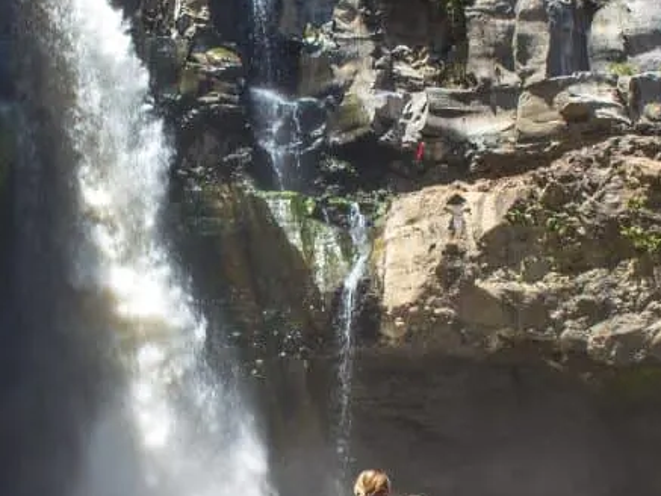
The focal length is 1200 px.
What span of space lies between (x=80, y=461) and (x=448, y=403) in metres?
5.72

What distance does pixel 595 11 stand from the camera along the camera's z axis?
20344mm

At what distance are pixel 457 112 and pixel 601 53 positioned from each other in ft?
8.39

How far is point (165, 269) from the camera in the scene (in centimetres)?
1947

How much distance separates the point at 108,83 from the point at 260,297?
4746 millimetres

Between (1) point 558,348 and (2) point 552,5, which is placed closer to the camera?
(1) point 558,348

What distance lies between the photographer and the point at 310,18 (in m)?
22.9

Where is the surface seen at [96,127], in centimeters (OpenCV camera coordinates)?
(-391, -201, 2020)

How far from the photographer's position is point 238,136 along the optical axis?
2096 centimetres

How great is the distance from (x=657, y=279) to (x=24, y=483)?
32.7ft

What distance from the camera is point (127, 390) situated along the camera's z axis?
18826 millimetres

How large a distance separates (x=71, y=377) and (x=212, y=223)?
10.7 feet

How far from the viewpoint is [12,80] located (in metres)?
19.3

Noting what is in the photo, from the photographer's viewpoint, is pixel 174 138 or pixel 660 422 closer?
pixel 660 422

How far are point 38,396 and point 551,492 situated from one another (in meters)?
8.04

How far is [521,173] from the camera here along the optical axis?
19.0 m

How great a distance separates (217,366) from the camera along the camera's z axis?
1921 cm

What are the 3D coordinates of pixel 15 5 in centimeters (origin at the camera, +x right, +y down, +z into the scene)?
(-524, -405, 2017)

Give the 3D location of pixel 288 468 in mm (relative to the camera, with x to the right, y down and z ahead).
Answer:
(-675, 3533, 19361)

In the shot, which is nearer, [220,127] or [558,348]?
[558,348]

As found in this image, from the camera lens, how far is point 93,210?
63.6 ft
